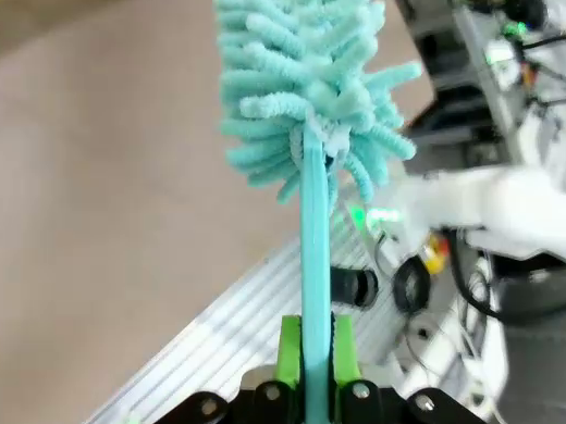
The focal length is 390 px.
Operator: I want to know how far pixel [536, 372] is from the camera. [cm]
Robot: roughly 234.7 cm
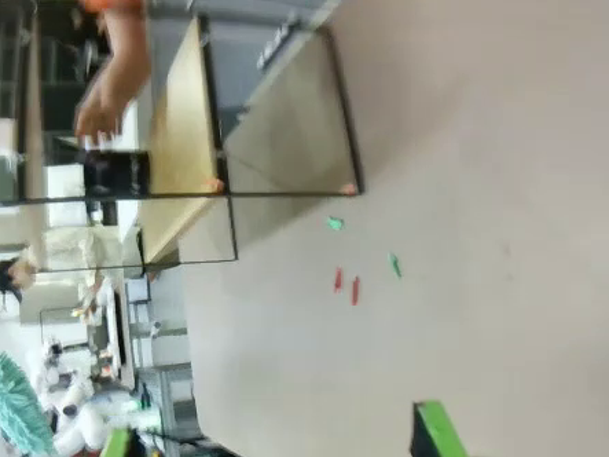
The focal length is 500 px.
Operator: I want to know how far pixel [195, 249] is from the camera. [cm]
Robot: roughly 107.6 cm
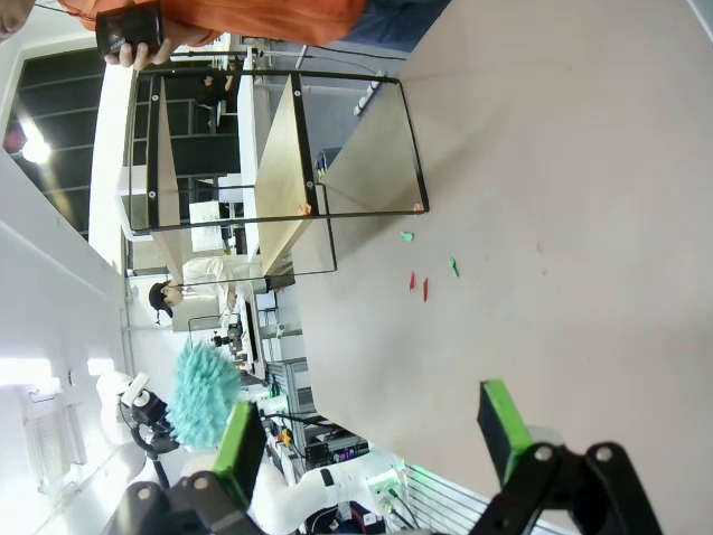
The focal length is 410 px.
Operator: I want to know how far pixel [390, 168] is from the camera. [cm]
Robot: roughly 59.8 cm
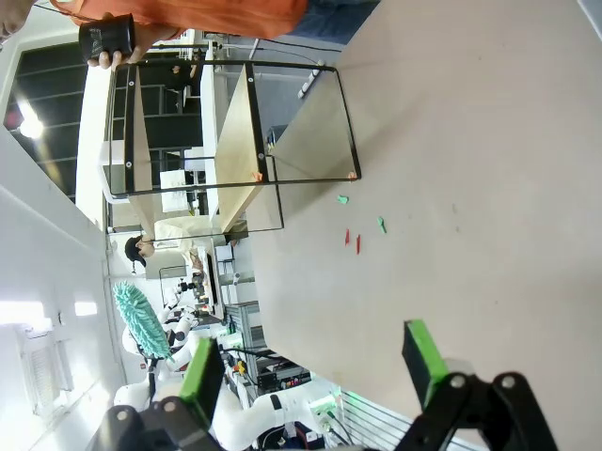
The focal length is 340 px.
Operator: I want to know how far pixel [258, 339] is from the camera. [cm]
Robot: roughly 242.3 cm
